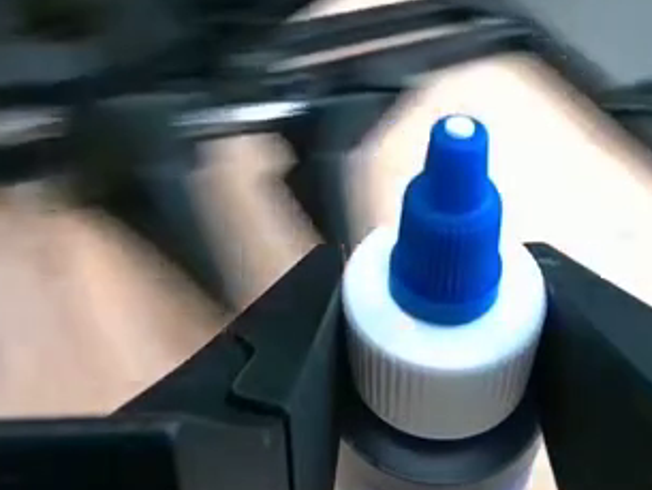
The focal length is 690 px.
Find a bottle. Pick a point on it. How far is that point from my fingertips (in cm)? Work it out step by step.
Where the fingertips would meet: at (441, 270), depth ≈ 10.9 cm
Bottle: at (443, 289), depth ≈ 8.1 cm
Forward = object depth - fingertip depth = 8.1 - 10.9 = -2.8 cm
Right of the fingertips ≈ -0.2 cm
Down from the fingertips ≈ -0.2 cm
Distance = sqrt(forward^2 + right^2 + down^2) = sqrt((-2.8)^2 + (-0.2)^2 + (-0.2)^2) = 2.8 cm
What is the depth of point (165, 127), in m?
0.218
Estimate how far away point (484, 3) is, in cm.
62.9
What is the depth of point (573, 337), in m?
0.079
